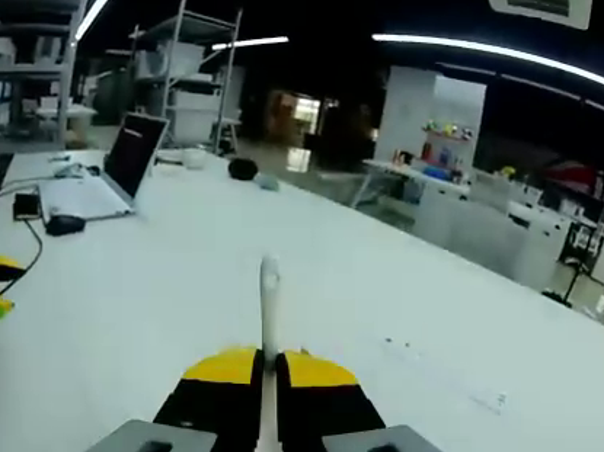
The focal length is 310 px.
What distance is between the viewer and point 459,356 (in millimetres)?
447

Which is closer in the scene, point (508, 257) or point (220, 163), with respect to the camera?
point (508, 257)

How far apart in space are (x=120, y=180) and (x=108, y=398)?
0.70m

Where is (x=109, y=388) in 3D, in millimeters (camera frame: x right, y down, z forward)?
(-208, 190, 261)

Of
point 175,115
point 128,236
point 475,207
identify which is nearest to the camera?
point 128,236

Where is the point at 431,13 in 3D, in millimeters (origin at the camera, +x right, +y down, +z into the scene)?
(1495, -2258, 2550)

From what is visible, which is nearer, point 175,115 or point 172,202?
point 172,202

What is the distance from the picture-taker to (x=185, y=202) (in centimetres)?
89.5

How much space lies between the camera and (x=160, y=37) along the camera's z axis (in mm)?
2475

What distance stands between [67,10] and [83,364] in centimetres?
267.3

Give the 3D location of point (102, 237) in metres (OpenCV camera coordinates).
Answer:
(-0.430, 0.032, 0.568)

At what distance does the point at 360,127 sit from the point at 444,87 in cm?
204.1

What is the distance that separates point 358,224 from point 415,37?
3.53 metres

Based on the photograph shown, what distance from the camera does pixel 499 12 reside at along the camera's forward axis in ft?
6.17

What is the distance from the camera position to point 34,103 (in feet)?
12.87

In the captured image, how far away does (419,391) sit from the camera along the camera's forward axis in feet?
1.20

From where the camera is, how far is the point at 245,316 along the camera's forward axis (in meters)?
0.47

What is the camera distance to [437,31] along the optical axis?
294.5cm

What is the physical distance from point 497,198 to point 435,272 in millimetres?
2226

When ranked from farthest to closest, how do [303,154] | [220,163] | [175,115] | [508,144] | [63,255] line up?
[303,154]
[508,144]
[175,115]
[220,163]
[63,255]

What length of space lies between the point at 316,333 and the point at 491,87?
17.620ft

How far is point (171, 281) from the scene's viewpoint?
1.638ft

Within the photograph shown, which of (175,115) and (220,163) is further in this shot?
(175,115)
